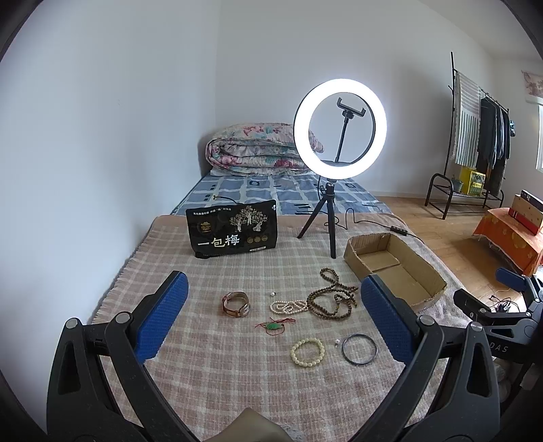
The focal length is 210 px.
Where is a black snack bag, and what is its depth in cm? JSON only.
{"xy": [232, 230], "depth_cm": 53.8}
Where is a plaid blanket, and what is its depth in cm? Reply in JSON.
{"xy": [217, 367], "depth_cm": 27.0}
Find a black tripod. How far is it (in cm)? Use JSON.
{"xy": [331, 212], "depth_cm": 55.9}
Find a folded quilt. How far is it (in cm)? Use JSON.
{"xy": [258, 146], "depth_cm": 125.0}
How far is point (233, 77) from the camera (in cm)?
144.4
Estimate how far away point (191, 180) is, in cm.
110.7
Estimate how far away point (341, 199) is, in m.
0.997
